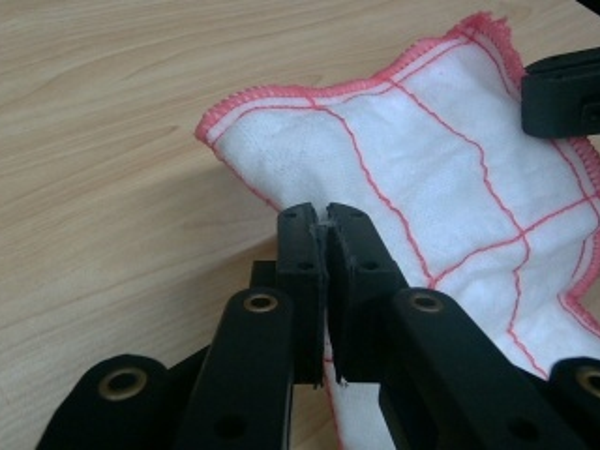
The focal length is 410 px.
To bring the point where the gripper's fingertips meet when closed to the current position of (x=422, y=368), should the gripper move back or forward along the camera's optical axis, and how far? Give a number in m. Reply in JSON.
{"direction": "back", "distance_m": 0.054}

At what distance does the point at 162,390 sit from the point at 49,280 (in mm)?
128

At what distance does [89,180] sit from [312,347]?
0.153 meters

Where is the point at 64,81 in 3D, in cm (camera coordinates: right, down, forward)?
(-12.9, -7.8, 21.5)

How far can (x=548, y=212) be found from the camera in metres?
0.157

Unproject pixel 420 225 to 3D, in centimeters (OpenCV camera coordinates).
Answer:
(3.7, 0.0, 12.7)

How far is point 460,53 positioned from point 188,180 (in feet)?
0.424

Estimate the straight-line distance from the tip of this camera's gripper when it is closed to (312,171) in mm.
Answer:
22

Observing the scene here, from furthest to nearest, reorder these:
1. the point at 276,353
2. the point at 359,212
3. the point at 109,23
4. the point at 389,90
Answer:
the point at 109,23 → the point at 389,90 → the point at 359,212 → the point at 276,353

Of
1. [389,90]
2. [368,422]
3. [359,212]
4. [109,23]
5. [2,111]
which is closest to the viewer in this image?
[359,212]

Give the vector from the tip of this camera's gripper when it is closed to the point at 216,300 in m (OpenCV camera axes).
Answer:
(-0.039, 0.024, 0.052)

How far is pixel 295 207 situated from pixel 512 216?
8.6cm

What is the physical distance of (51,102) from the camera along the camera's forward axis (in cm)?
20.6

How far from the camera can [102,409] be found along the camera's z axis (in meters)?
0.053

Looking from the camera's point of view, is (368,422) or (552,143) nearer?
(368,422)

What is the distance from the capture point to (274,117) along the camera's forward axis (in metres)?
0.112

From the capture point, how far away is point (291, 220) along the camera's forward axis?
0.314 ft

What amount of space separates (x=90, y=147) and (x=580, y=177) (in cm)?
21.6

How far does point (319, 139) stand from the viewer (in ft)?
0.374

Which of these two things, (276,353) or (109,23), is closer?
(276,353)

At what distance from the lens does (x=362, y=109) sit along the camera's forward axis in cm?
13.4

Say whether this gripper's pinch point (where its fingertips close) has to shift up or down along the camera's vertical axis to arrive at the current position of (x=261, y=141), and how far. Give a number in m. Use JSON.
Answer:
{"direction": "up", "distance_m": 0.029}

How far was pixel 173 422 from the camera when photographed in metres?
0.060

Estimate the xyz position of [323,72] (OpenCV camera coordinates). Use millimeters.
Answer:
(15, -97, 258)

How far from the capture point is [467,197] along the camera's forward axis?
0.138 m

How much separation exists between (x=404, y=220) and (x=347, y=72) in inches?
6.60
